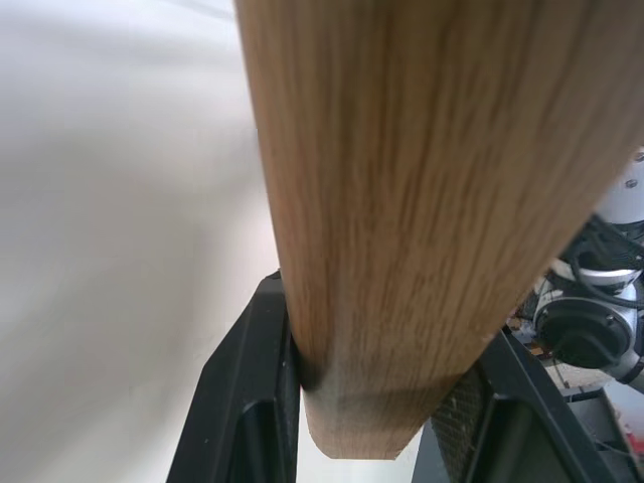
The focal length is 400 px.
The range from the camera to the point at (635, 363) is 11.3 in.
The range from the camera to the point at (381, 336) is 2.2 in.
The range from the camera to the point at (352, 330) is 2.2 in.
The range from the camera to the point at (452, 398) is 2.6 in.
